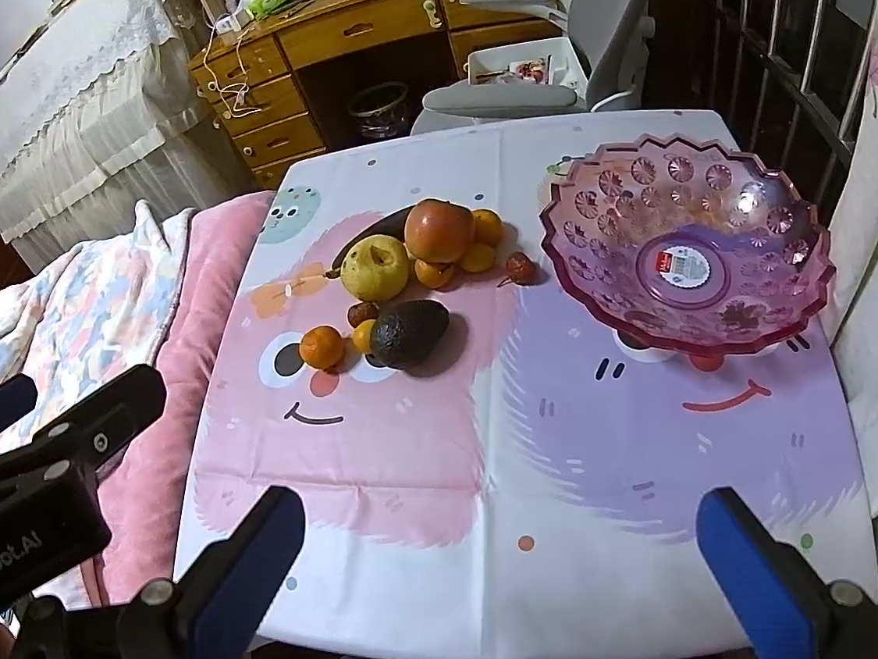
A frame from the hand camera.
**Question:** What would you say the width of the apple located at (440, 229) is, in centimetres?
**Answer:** around 6.6 centimetres

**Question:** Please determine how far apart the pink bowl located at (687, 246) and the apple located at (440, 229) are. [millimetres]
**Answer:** around 253 millimetres

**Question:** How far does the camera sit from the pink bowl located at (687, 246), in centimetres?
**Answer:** around 46.3 centimetres

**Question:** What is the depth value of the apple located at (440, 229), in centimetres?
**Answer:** around 43.0 centimetres

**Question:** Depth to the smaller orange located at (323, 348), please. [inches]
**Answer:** around 17.4 inches

